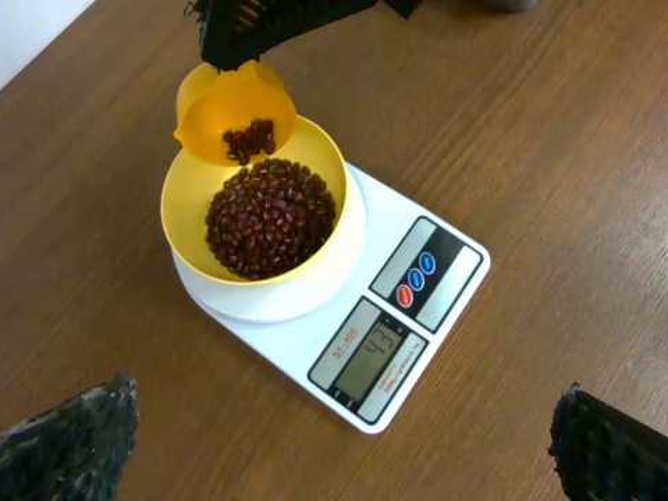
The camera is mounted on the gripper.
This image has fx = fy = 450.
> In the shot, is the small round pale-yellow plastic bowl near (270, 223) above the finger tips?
yes
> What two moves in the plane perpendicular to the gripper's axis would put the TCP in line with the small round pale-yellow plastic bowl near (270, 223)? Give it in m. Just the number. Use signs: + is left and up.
[0.055, -0.046]
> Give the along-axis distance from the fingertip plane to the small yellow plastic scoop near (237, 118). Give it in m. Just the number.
0.179
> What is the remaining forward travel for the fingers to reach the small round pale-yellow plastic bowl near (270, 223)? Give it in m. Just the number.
0.215
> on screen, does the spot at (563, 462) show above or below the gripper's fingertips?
below
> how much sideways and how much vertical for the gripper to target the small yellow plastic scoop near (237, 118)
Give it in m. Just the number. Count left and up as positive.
[0.061, 0.030]
